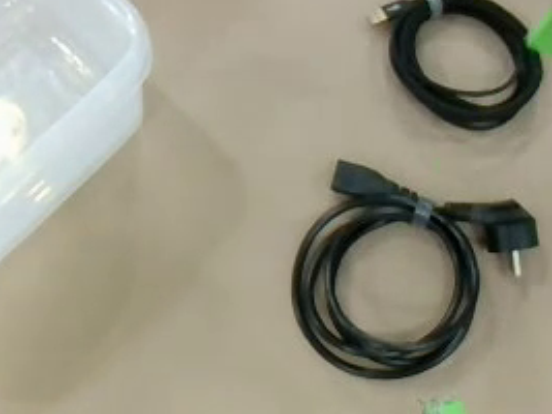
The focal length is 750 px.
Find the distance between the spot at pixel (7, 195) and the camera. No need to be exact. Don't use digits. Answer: Four hundred thirty millimetres.
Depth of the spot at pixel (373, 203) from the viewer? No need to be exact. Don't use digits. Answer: Five hundred twenty-nine millimetres.
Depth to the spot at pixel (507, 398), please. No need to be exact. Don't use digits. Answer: Four hundred ninety-four millimetres.
